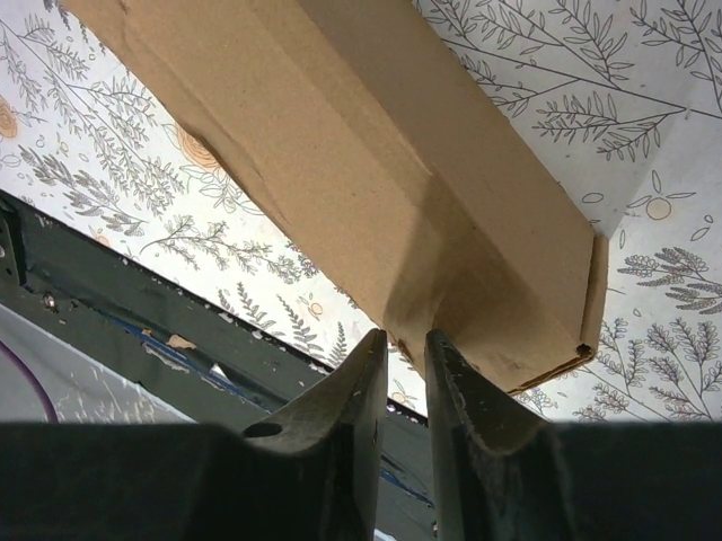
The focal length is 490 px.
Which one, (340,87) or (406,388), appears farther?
(406,388)

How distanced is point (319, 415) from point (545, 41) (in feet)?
0.55

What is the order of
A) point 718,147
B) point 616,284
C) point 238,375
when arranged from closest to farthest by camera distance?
point 718,147 → point 616,284 → point 238,375

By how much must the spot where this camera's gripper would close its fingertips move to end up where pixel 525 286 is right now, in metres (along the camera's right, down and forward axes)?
(0.030, -0.016, -0.022)

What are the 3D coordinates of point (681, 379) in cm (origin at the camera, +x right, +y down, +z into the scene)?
(14.7, 5.0, 20.9)

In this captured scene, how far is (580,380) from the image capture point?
9.21 inches

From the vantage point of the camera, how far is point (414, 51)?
6.52 inches

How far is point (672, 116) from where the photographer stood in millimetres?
170

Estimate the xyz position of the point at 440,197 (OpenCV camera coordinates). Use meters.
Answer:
(0.021, -0.019, 0.127)

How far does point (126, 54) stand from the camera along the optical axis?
0.15m

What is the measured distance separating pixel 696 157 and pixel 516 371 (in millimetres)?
114

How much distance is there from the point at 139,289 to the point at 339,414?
325 millimetres

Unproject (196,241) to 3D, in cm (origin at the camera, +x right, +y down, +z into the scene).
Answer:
(-10.2, -1.8, 31.7)

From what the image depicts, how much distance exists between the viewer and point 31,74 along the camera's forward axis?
1.054ft

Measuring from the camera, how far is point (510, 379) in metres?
0.14

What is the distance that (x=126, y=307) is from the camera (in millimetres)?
383

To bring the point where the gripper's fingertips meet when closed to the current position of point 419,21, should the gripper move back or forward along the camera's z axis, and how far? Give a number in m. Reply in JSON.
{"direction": "forward", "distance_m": 0.042}

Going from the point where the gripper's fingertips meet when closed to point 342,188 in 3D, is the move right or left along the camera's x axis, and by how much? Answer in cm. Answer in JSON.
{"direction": "left", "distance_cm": 1.9}

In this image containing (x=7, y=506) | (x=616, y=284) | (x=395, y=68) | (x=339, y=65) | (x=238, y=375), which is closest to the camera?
(x=7, y=506)

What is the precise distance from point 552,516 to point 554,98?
186mm

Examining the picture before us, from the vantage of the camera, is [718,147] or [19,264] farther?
[19,264]

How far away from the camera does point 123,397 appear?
0.44m

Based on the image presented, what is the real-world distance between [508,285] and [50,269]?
0.40 metres

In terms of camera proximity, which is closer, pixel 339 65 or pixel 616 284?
pixel 339 65

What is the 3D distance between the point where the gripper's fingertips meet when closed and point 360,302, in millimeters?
17

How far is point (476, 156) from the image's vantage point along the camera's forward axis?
0.494 feet

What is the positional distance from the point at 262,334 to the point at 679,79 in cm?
26.6
